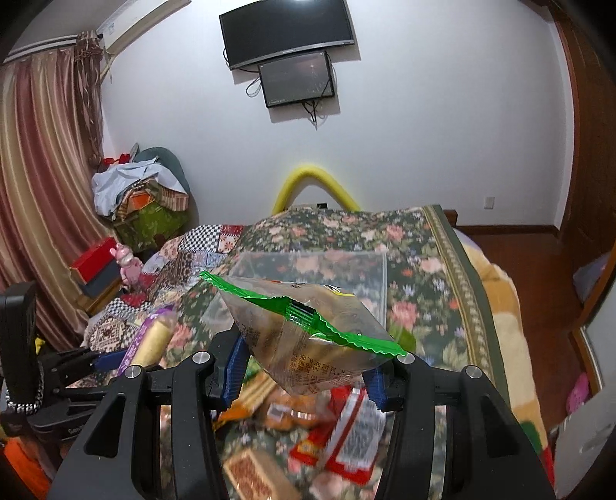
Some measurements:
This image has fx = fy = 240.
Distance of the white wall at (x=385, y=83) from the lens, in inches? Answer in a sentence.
The distance from the camera to the white wall at (x=385, y=83) is 40.0 inches.
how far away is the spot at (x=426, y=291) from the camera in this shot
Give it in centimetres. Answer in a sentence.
Seen from the camera, the spot at (x=426, y=291) lies at a depth of 37.1 centimetres.
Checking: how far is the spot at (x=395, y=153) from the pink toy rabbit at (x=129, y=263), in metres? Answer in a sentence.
The direct distance between the spot at (x=395, y=153) and the pink toy rabbit at (x=129, y=263) works out to 1.537 metres.
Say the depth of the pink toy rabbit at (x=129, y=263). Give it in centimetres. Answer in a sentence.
The depth of the pink toy rabbit at (x=129, y=263) is 88.7 centimetres.
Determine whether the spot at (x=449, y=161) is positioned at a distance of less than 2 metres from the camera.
Yes.
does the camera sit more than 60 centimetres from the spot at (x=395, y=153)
Yes.
